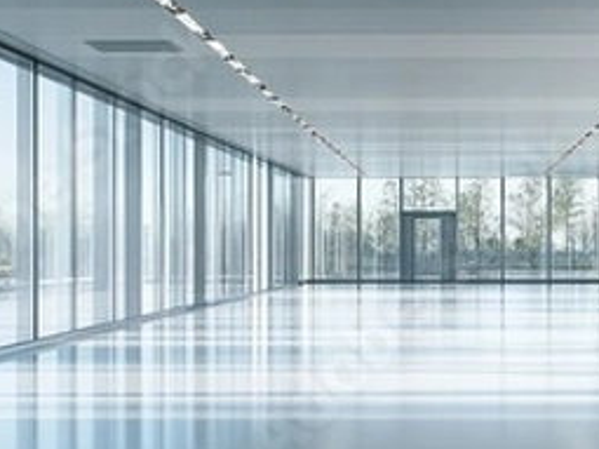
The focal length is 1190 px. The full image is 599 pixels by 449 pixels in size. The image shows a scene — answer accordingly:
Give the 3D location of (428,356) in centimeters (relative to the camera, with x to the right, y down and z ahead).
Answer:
(152, 156, 1407)

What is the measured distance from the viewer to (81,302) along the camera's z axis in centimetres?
1932

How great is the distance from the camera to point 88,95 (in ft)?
64.5

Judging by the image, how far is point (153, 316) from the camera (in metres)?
23.0

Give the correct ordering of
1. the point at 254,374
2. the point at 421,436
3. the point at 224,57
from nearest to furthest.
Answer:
1. the point at 421,436
2. the point at 254,374
3. the point at 224,57

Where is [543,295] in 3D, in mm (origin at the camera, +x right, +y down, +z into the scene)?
(6609, 1916, 31903)

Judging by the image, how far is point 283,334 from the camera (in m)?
18.0

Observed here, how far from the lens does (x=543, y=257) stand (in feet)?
138

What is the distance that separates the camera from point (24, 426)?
915 cm

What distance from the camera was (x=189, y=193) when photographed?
2639 cm

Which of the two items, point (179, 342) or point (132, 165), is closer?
point (179, 342)

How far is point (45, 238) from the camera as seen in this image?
17.7 meters

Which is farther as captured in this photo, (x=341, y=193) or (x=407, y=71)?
(x=341, y=193)

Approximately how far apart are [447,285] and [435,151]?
32.0 ft

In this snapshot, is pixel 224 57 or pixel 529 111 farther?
pixel 529 111

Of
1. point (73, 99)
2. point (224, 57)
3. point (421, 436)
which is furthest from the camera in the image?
point (73, 99)

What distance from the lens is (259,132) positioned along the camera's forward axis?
26468 millimetres

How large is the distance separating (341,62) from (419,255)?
1126 inches

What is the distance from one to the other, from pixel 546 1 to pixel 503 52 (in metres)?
3.07

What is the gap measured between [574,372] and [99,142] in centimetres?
1050

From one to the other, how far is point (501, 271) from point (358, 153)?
43.0ft

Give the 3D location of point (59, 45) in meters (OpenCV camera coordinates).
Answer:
(-3.04, -2.28, 15.83)

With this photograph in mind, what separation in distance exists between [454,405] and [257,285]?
24.7m
